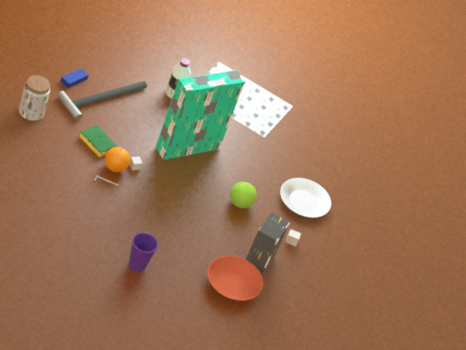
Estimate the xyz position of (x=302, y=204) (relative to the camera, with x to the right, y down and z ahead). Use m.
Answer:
(0.219, 0.093, 4.489)

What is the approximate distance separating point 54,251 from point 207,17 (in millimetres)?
1299

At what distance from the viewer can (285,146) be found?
15.305ft

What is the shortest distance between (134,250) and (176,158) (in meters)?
0.521

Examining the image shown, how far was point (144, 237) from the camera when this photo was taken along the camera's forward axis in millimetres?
4085

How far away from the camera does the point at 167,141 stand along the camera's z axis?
4.414 metres

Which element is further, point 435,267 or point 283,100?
point 283,100

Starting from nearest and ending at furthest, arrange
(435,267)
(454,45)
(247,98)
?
(435,267), (247,98), (454,45)

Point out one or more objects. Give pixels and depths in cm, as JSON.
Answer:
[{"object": "bottle", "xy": [177, 74], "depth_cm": 460.6}, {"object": "cup", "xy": [142, 251], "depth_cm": 402.6}]

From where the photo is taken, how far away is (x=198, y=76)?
170.11 inches

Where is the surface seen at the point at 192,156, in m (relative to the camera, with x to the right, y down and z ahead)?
(-0.128, -0.059, 4.507)

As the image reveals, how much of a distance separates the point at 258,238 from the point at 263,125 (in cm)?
65.6

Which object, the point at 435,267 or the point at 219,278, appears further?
the point at 435,267

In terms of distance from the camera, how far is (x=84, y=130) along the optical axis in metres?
4.415

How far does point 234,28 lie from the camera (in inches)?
197.85

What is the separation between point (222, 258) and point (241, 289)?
0.110m

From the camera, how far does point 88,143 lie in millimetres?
4400

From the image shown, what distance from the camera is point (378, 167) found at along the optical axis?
4.723 meters
